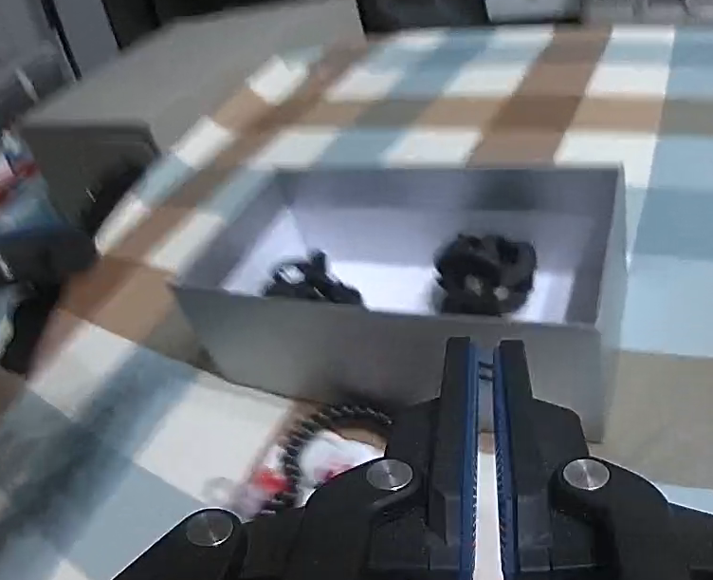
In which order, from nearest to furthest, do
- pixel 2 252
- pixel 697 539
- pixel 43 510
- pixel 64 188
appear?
pixel 697 539, pixel 2 252, pixel 43 510, pixel 64 188

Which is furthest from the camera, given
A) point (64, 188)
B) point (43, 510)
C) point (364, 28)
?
point (364, 28)

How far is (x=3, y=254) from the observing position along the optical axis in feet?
0.55

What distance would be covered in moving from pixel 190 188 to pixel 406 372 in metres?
0.33

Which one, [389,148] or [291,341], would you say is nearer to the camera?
[291,341]

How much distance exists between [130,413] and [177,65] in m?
0.51

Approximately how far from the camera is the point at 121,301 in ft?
1.24

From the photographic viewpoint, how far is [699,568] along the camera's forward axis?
0.06m

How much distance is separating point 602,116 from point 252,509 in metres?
0.34

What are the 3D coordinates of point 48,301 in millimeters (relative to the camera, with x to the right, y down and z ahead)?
(-114, 8, 194)

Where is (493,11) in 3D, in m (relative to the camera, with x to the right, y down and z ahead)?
(0.411, -0.874, 1.659)

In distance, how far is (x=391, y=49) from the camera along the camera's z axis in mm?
616

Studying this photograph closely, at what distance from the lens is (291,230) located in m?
0.33

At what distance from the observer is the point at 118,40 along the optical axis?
8.655 feet

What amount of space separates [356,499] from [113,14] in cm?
309.7

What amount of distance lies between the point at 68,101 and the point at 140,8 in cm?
209.5

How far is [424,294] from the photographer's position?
29.4cm

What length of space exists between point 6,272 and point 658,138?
368 millimetres

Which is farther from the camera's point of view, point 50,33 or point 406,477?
point 50,33

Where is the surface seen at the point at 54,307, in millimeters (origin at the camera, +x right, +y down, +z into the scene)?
(-113, 10, 197)

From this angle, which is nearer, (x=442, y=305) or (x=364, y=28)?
(x=442, y=305)

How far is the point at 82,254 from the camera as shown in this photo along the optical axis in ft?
0.65

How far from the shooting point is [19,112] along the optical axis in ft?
4.97
